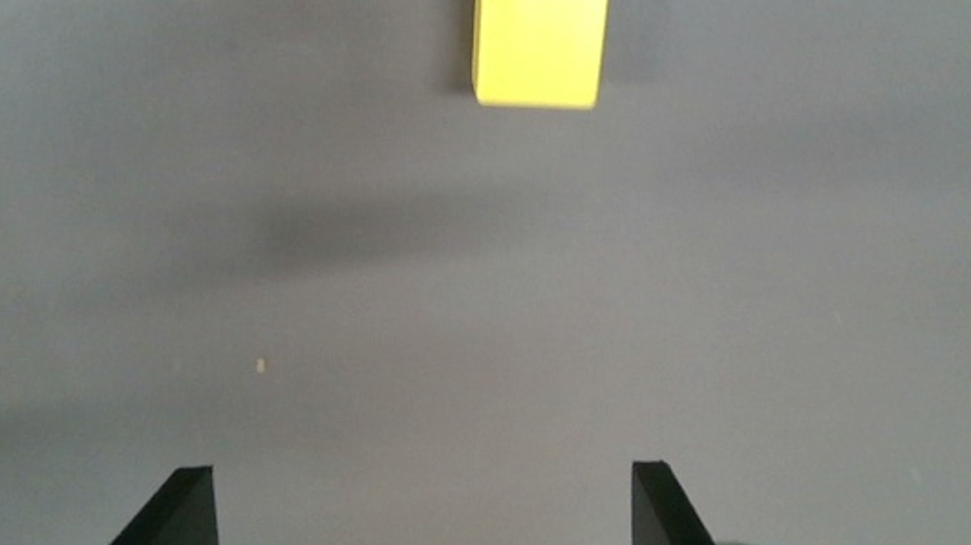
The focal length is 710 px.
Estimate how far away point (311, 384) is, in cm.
38.3
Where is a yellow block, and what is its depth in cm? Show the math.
Pixel: (536, 22)
Edge pixels: (475, 38), (602, 43)
Apparent size = sqrt((602 - 475)^2 + (43 - 38)^2) = 127 px
True size ≈ 5.0 cm
Depth = focal length * true size / apparent size = 710 * 5.0 / 127 = 28.0 cm
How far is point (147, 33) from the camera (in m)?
0.31
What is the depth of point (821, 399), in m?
0.39
